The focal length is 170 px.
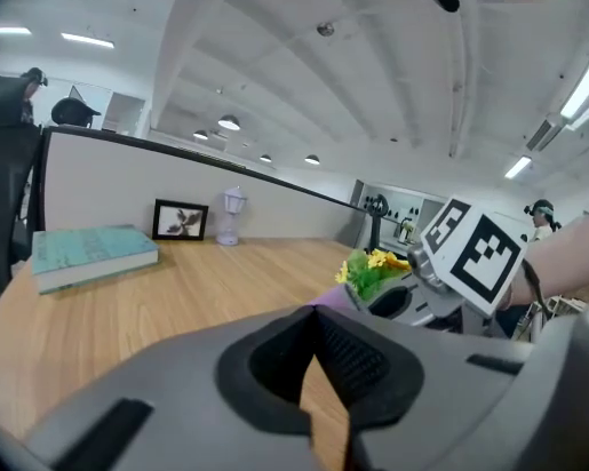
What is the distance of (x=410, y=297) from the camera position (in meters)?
0.14

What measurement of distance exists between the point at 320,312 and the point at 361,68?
3.96m

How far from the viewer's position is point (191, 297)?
271 mm

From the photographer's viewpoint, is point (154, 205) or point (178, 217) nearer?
point (154, 205)

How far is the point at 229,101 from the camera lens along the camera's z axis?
154.61 inches

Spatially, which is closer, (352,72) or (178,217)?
(178,217)

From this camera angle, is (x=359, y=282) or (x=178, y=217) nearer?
(x=359, y=282)

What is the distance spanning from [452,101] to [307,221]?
3.73 meters

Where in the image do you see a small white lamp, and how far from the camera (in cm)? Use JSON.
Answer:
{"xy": [232, 216], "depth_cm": 55.1}

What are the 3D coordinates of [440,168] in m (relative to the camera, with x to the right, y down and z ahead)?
(4.481, -2.018, 3.973)

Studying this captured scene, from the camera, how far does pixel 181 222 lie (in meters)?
0.46

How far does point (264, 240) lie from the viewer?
69.7 centimetres

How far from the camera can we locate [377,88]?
2.59 meters

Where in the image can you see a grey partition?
[105, 178]

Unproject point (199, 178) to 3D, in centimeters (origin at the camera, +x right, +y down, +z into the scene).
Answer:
(-28.8, -16.5, 47.2)

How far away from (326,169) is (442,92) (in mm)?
4506

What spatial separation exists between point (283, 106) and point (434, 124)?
157.44 inches

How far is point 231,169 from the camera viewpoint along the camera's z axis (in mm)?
534

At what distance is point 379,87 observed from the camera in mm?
2549
